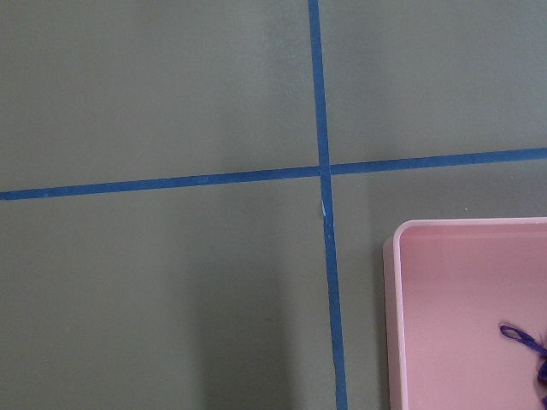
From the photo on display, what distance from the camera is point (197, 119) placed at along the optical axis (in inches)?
15.82

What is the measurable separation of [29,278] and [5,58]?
242mm

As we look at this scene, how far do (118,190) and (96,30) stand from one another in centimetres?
17.7

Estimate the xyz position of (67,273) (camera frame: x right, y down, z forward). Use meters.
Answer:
(-0.210, 0.071, 0.401)

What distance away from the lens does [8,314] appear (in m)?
0.404

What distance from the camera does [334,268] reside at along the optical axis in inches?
14.68

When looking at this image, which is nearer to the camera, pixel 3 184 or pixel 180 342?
pixel 180 342

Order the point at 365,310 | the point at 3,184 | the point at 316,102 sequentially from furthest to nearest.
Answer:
the point at 3,184 > the point at 316,102 > the point at 365,310

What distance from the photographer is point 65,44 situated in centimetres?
42.6

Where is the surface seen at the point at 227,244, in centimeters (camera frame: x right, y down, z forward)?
(-4.6, 4.0, 38.6)

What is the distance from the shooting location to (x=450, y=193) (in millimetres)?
368

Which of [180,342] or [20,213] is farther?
[20,213]

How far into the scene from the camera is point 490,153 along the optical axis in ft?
1.207

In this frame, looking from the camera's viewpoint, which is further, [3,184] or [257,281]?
[3,184]

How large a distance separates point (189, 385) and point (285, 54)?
1.110 ft

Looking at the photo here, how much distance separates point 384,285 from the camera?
366 mm

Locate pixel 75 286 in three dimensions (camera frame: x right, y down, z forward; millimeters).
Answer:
(-201, 84, 399)

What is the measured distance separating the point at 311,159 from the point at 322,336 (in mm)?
168

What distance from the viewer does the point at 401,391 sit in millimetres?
270

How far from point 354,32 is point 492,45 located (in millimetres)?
132

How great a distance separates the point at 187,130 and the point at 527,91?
32.9cm

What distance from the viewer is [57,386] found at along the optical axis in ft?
1.279

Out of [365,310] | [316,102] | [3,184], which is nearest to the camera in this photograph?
[365,310]
